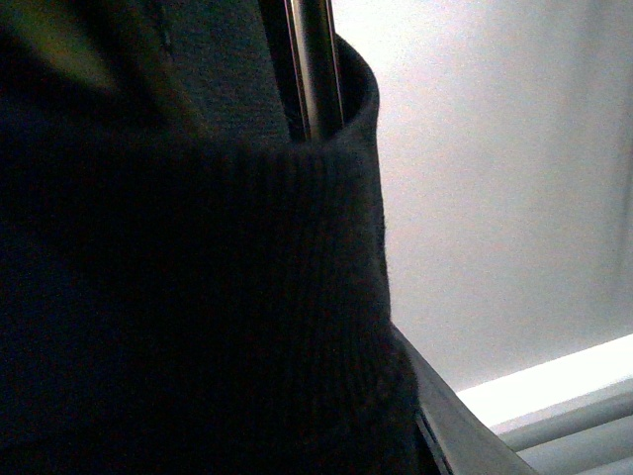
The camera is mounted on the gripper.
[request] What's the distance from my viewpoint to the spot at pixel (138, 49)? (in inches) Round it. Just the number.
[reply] 3
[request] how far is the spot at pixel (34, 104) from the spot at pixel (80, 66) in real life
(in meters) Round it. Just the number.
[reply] 0.01
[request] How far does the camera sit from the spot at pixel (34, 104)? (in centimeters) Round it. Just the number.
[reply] 6
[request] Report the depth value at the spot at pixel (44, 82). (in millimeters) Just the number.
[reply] 65
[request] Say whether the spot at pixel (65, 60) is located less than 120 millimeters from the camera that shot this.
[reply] Yes.
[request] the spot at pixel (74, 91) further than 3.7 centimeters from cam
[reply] Yes.
